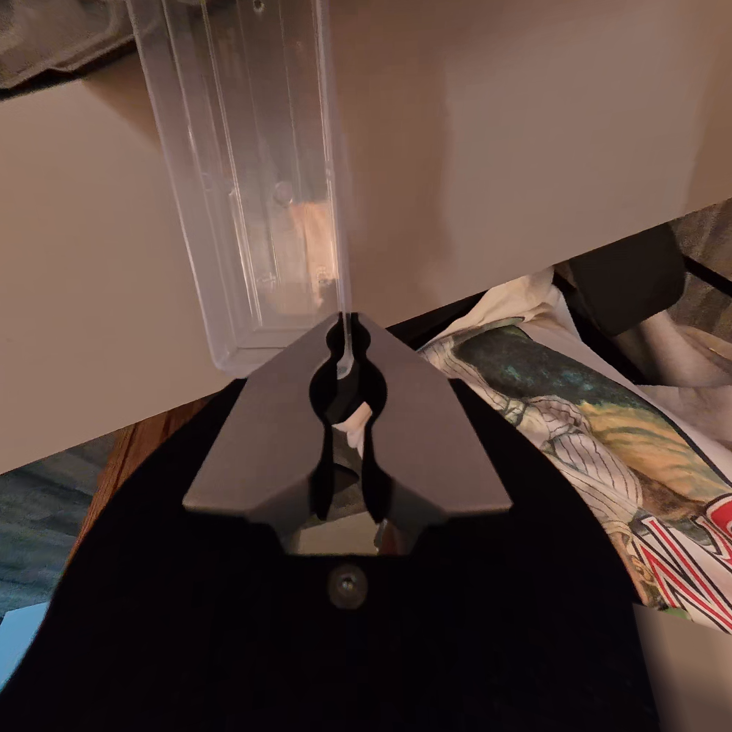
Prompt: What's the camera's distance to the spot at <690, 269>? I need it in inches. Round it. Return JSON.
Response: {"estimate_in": 37}

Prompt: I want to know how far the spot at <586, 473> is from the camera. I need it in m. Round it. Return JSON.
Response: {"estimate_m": 0.31}

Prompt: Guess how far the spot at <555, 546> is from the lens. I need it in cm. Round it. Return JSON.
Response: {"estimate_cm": 6}

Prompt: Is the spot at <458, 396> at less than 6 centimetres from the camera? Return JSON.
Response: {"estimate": false}

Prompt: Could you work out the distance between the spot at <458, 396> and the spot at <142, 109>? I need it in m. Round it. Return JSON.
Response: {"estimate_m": 0.23}

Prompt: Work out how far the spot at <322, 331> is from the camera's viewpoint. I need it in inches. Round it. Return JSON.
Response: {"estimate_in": 5}

